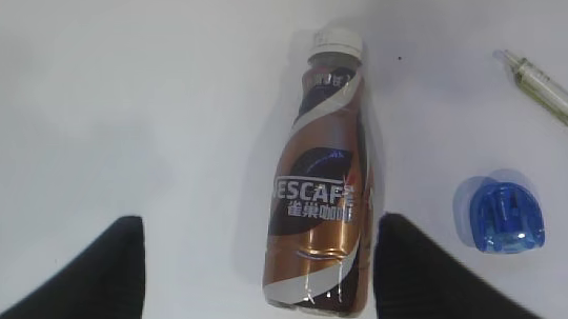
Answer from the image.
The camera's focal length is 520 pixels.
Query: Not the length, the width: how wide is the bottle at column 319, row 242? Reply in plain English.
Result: Side to side, the width of the bottle at column 319, row 242 is about 55 millimetres.
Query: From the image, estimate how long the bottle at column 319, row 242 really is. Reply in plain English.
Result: The length of the bottle at column 319, row 242 is about 162 millimetres.
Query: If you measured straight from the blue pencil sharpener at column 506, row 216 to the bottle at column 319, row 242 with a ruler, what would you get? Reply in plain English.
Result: A string stretched from the blue pencil sharpener at column 506, row 216 to the bottle at column 319, row 242 would measure 115 millimetres.
